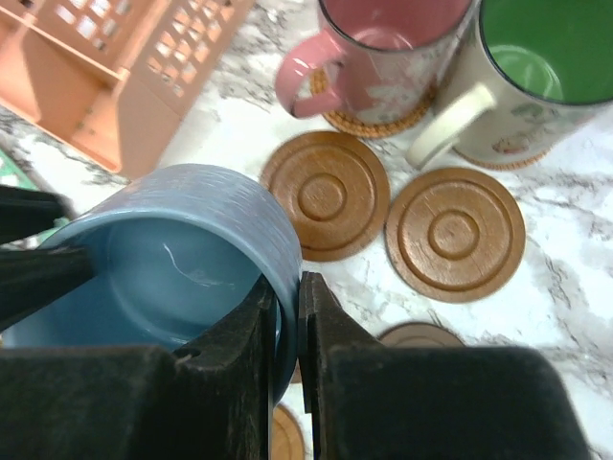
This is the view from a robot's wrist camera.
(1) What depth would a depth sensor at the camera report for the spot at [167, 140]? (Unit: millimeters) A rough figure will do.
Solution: 328 millimeters
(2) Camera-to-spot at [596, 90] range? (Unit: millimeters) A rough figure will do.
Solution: 245 millimeters
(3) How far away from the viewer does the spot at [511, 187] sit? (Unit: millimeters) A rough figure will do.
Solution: 310 millimeters
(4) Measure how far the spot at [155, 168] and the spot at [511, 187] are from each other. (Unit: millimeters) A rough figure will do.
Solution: 306 millimeters
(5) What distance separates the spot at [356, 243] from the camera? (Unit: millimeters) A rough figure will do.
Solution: 306 millimeters
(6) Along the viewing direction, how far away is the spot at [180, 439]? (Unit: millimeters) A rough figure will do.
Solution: 32 millimeters
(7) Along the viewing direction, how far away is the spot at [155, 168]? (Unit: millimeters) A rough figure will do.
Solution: 335 millimeters
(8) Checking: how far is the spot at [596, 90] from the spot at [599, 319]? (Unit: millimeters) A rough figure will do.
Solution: 177 millimeters
